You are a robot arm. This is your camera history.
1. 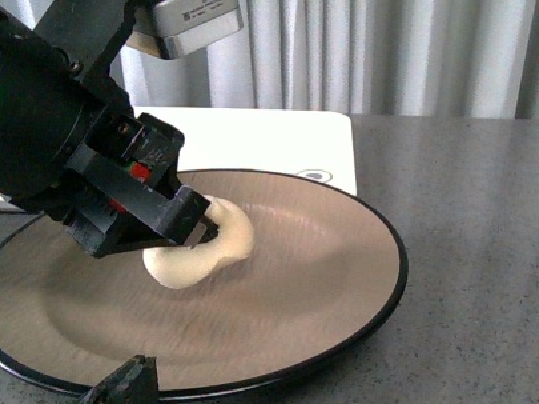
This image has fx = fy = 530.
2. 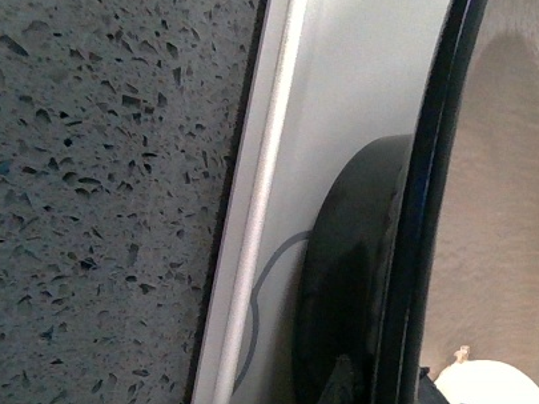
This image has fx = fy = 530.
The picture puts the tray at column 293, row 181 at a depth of 13 centimetres.
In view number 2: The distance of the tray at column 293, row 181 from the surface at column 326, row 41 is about 4 centimetres.
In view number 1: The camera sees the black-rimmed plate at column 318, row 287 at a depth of 30 centimetres.
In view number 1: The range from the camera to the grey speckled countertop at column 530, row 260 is 36 centimetres.
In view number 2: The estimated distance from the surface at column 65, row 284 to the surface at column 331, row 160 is 8 centimetres.
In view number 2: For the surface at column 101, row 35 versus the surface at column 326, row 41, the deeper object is the surface at column 326, row 41.
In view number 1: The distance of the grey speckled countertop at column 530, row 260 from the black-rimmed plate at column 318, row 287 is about 17 centimetres.
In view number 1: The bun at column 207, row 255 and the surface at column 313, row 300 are 6 centimetres apart.
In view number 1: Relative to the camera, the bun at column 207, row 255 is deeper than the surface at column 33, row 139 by 8 centimetres.
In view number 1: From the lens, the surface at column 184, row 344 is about 27 centimetres away.
